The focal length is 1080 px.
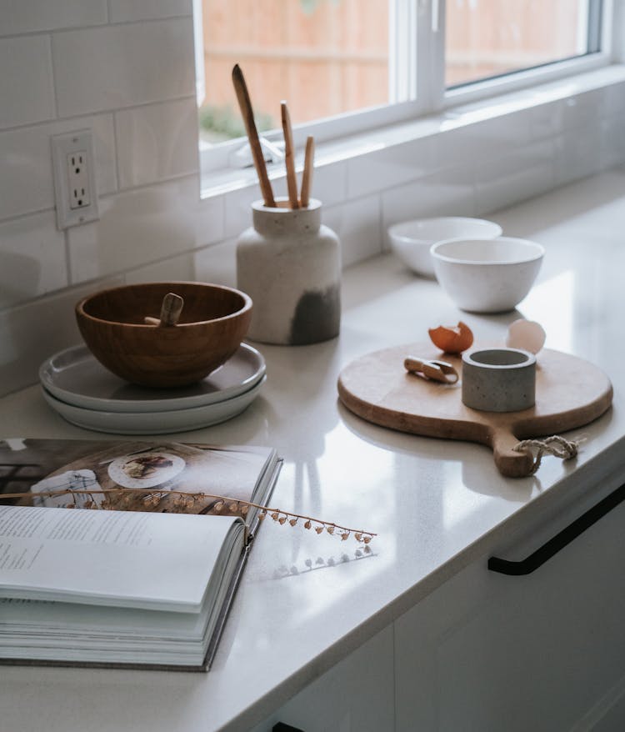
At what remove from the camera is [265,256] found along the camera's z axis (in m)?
1.59

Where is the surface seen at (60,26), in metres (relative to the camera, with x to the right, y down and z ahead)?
(-0.33, -0.44, 1.40)

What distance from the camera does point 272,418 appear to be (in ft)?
4.54

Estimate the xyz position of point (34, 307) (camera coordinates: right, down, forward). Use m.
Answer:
(-0.38, -0.08, 1.47)

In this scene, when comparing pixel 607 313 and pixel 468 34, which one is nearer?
pixel 607 313

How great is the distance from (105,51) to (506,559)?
857mm

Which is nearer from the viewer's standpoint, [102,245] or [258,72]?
[102,245]

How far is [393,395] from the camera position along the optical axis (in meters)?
1.37

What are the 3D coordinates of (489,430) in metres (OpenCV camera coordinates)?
(0.21, 0.08, 1.26)

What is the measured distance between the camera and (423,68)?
2.39 meters

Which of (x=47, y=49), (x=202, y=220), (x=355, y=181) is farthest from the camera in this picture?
(x=355, y=181)

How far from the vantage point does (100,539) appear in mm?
954

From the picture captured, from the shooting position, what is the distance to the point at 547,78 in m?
2.83

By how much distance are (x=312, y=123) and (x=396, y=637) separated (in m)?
1.34

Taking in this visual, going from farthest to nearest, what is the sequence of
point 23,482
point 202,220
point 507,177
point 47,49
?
point 507,177 → point 202,220 → point 47,49 → point 23,482

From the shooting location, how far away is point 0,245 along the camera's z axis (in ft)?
4.56

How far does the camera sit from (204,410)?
1.32 metres

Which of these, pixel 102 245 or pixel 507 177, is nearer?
pixel 102 245

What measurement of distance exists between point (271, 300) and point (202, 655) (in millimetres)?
810

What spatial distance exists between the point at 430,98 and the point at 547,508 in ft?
4.70

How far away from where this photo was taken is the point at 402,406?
4.36ft

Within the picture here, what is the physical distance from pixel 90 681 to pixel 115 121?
89cm

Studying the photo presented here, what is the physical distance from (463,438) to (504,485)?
4.6 inches
